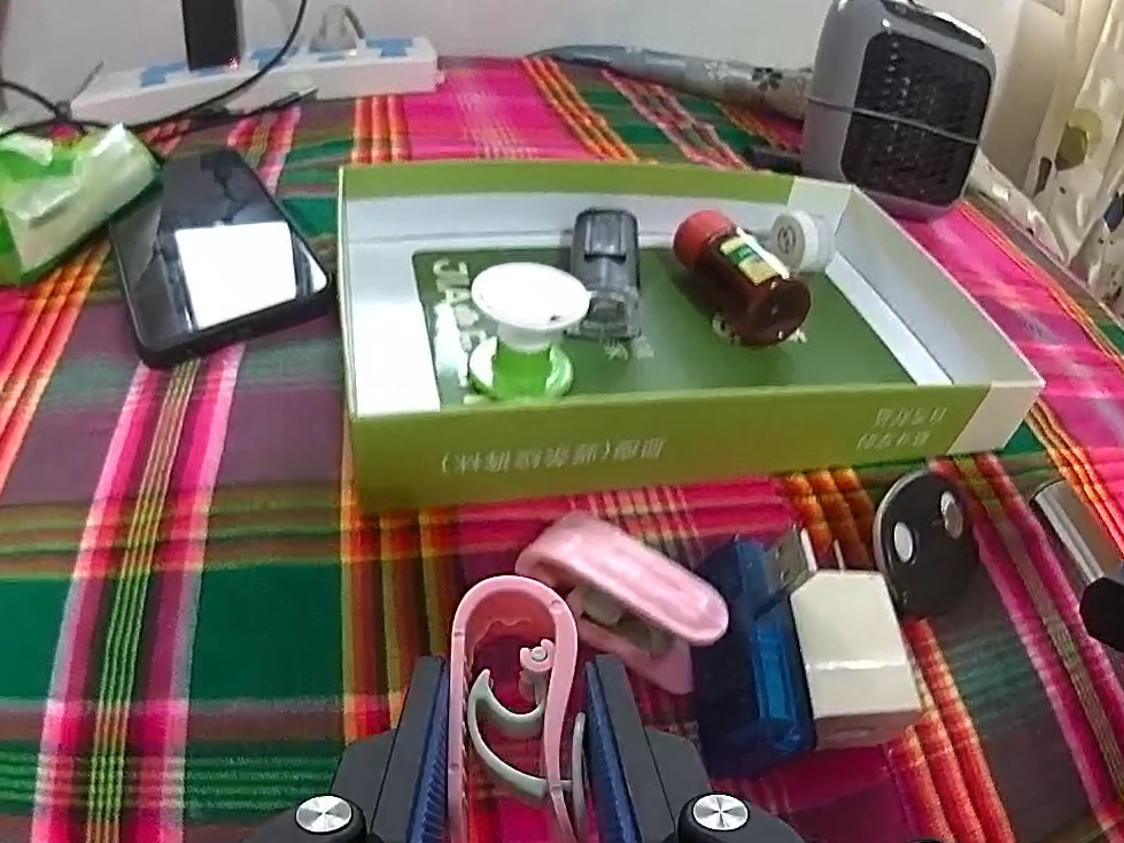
Knock the phone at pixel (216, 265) into the pink clip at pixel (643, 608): which way does the pink clip go on camera, left or right?
Options: left | right
right
If a cloth were dragged sideways across the view toward the left, which would be the final one it met, the pink clip or the green tissue pack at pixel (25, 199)?
Options: the pink clip | the green tissue pack
the green tissue pack
Which side of the phone, left or right, should a spoon go if it must sit between the phone and the round white lid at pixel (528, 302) in the picture?
Options: right | left
right
Panning a tight window horizontally from the green tissue pack toward the round white lid: is that a pan to the left or right?
Options: right | left
right
If depth keying removed only the more distant of the phone and the pink clip, would the pink clip stay in the picture?
Options: yes | no
yes
